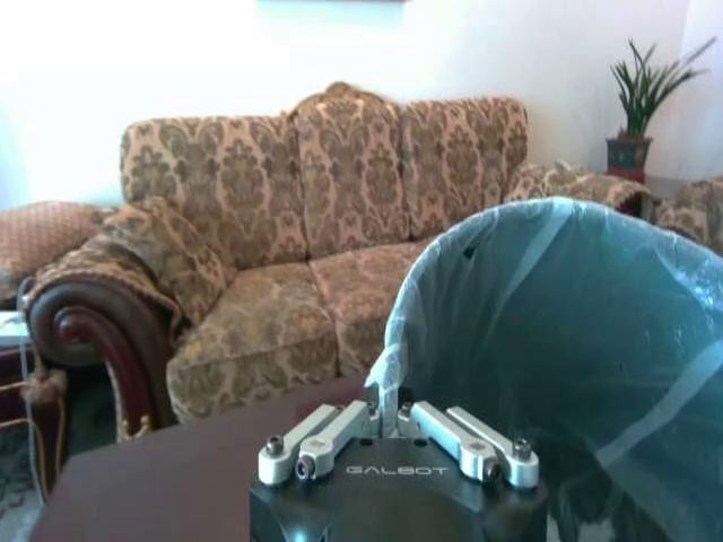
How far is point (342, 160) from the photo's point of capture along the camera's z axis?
180.6cm

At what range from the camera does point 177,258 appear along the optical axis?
125.9 centimetres

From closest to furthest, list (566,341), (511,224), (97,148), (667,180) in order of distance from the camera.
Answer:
(511,224)
(566,341)
(97,148)
(667,180)

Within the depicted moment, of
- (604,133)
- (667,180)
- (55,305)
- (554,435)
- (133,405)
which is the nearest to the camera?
(554,435)

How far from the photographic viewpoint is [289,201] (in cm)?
174.5

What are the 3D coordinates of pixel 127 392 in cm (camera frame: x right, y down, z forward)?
(-73.0, 27.6, 112.8)

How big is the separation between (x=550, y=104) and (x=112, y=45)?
2.540 meters

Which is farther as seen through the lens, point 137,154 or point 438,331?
point 137,154

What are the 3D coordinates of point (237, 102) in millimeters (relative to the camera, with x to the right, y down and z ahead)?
(-652, -663, 1898)

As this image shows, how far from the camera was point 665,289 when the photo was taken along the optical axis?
0.238 meters

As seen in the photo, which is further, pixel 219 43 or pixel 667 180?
pixel 667 180

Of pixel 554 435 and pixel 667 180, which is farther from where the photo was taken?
pixel 667 180

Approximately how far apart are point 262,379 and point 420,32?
1720mm

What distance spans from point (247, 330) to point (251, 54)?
3.924ft

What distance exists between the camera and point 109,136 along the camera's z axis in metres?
1.760

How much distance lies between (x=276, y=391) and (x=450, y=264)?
1.050 meters

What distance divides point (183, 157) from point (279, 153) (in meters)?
0.411

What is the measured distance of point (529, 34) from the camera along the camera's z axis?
2309 mm

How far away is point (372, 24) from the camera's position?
2022 millimetres

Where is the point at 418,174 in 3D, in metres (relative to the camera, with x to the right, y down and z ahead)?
(0.283, -0.385, 1.910)

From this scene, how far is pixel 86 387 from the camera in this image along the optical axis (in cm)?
115.8

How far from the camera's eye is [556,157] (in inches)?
100.53

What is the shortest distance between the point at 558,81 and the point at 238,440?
260.9cm
